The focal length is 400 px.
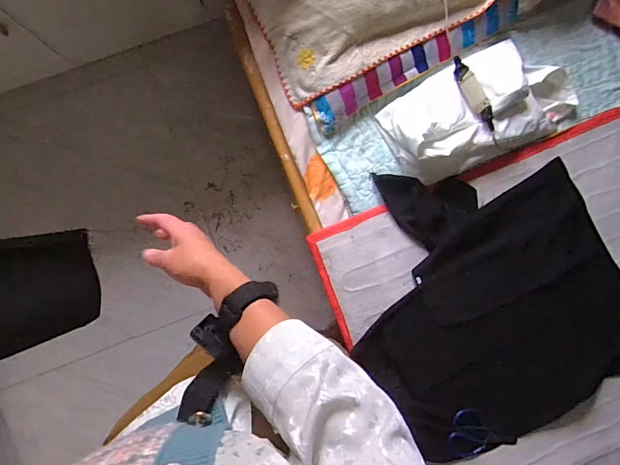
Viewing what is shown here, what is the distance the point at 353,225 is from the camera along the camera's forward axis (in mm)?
906

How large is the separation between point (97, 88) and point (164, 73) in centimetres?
19.6

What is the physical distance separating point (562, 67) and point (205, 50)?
3.153 ft

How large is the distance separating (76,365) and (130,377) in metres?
0.162

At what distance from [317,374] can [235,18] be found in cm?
86.4

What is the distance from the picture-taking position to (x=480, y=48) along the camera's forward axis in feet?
3.015

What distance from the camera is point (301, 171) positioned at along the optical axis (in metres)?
0.922

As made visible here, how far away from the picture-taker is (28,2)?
36.60 inches

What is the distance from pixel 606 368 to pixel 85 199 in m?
1.478

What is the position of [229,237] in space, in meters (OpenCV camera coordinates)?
(-0.260, 0.017, 1.280)

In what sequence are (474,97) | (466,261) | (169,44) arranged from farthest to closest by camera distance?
(169,44)
(466,261)
(474,97)

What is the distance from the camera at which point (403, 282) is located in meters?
0.911

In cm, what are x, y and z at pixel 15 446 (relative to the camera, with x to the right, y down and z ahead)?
(-84.8, 61.6, 114.0)

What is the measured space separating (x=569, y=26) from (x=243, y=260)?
1.089 meters

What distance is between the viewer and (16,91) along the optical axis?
113.6cm

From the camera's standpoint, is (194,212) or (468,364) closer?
(468,364)

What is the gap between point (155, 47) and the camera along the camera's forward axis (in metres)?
1.164

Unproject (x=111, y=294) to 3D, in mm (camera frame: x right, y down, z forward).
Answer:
(-622, 195, 1244)

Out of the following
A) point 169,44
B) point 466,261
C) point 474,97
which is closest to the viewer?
point 474,97

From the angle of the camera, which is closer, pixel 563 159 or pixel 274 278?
pixel 563 159

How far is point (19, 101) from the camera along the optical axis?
3.757 ft

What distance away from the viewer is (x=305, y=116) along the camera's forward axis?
2.928 feet

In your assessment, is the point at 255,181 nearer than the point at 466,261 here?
No
